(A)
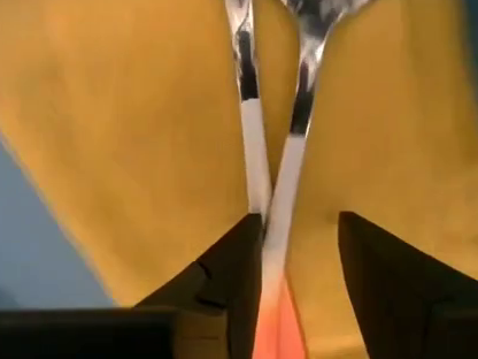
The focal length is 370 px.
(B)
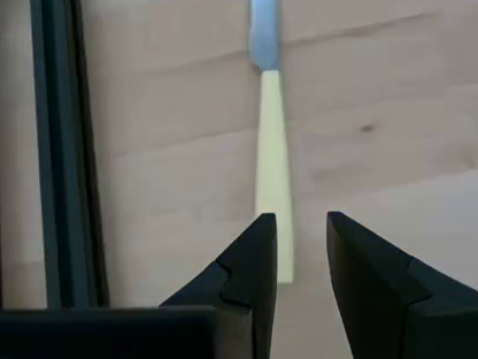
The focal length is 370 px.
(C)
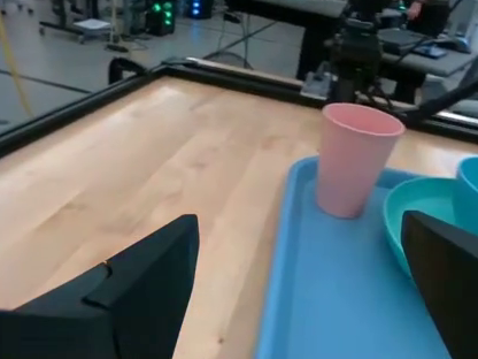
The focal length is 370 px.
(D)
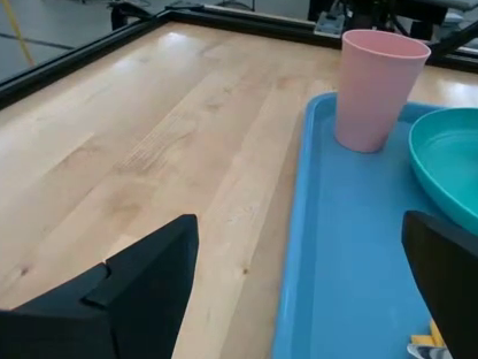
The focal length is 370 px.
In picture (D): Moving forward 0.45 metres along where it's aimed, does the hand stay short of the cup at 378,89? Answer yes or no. No.
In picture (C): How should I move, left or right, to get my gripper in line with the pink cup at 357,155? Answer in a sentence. Relative to my fingers, the pink cup at 357,155 is on my right.
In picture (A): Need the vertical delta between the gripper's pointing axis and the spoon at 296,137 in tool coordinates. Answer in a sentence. To line the gripper up with the spoon at 296,137 in its own frame, it must move 0.028 metres up.
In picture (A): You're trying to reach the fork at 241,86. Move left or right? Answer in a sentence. Horizontally, the fork at 241,86 is offset from the gripper to the left.
